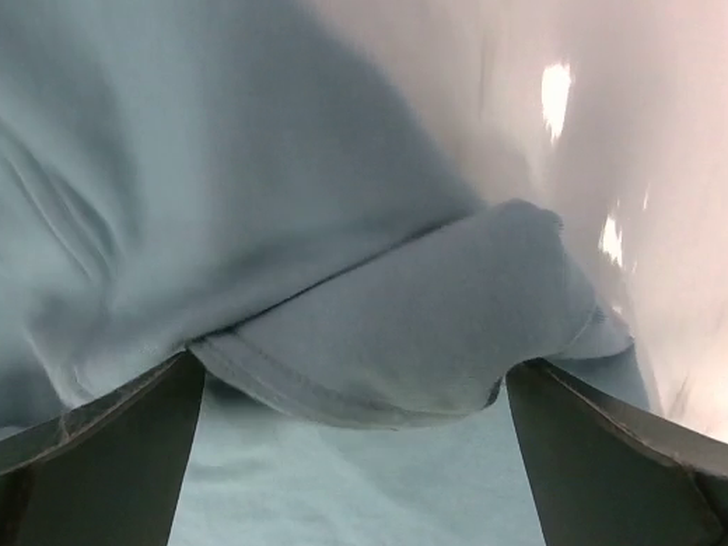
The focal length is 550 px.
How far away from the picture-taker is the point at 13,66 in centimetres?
12.9

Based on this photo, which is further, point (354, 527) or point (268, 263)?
point (354, 527)

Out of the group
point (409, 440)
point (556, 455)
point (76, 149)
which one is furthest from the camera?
point (409, 440)

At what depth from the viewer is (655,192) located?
13.1 cm

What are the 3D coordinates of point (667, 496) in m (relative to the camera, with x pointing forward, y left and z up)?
(0.072, -0.041, -0.030)

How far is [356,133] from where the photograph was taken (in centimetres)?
12.8

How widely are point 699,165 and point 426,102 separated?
0.065 meters

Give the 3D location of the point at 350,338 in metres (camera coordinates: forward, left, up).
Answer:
(0.132, 0.003, -0.016)

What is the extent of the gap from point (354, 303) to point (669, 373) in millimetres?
91

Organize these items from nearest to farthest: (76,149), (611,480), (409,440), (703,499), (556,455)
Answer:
(703,499) < (611,480) < (556,455) < (76,149) < (409,440)

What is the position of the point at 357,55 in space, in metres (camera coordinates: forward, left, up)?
(0.126, 0.001, 0.050)

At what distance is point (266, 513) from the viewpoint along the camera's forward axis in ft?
0.574

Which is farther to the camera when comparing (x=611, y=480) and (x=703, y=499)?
(x=611, y=480)

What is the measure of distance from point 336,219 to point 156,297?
52 millimetres

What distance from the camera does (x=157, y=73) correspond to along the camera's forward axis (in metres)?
0.127

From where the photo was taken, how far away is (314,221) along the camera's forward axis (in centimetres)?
13.3

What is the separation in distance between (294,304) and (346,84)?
0.054 metres

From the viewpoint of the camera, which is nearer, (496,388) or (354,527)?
(496,388)

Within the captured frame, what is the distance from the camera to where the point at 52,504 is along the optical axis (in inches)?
2.99

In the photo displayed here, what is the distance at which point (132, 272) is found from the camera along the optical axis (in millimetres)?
142

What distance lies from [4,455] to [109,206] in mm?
74

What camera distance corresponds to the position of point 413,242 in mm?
133

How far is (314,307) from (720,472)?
0.089m
